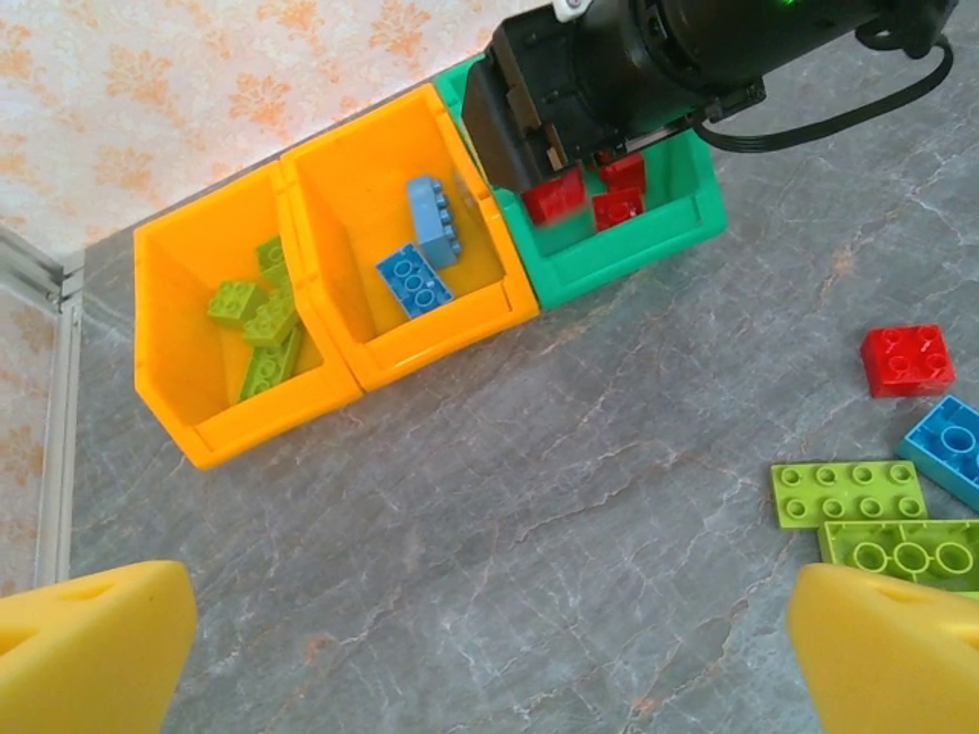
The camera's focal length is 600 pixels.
For someone standing opposite the camera and facing it, is the long light blue lego @ (939,444) to their right or left of the small light blue lego @ (409,276)?
left

Mirror the photo across its vertical centre line. From the small light blue lego @ (409,276), which way is the long light blue lego @ (939,444) now, left or right?
left

Scanning the photo bottom row first and moving up, which gets encountered later, the small light blue lego @ (409,276) or the lime green studded plastic brick @ (868,490)?
the small light blue lego

What sign is the lime green studded plastic brick @ (868,490)'s horizontal offset from centre if rightward counts as positive, negative or positive?
positive

